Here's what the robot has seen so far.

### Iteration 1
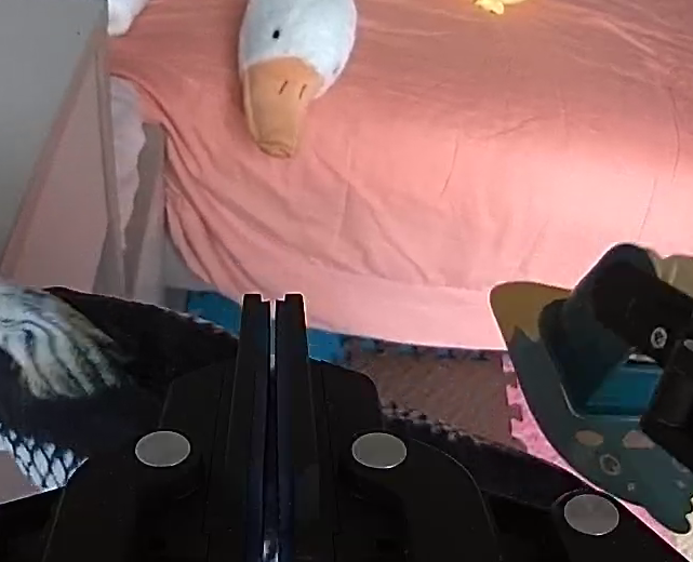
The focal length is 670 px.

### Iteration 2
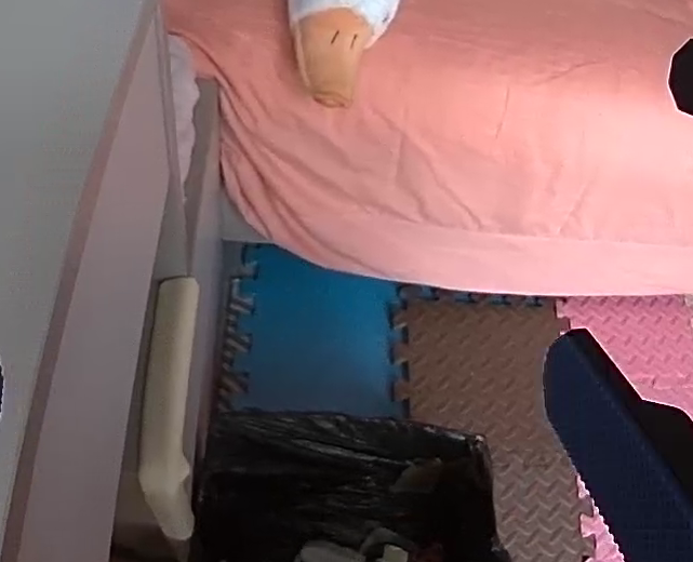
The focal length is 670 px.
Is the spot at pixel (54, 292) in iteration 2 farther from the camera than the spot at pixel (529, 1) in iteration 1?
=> no
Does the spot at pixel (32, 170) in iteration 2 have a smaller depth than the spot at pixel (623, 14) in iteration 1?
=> yes
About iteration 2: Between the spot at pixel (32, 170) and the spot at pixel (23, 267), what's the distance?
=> 4.6 cm
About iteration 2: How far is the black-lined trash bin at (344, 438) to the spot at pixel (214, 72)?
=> 45.4 cm
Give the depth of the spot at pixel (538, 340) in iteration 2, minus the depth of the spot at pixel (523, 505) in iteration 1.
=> 101.3 cm
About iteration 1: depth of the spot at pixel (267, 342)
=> 11.1 cm
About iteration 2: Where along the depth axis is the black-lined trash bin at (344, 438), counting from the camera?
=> 77.6 cm
